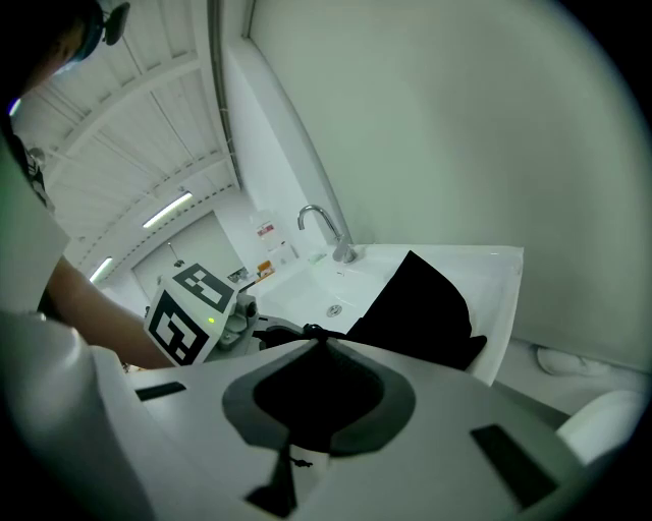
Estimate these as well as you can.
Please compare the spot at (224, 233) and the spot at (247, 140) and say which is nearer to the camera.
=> spot at (247, 140)
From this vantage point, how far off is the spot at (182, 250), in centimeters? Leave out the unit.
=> 344.8
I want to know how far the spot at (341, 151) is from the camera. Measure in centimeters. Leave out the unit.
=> 58.6
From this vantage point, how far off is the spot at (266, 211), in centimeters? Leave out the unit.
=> 165.7
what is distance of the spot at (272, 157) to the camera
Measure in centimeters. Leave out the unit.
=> 84.2
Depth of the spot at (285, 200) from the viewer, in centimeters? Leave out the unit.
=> 107.2
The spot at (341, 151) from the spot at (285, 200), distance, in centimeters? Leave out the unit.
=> 60.7
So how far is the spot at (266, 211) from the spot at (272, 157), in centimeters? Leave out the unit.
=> 88.8
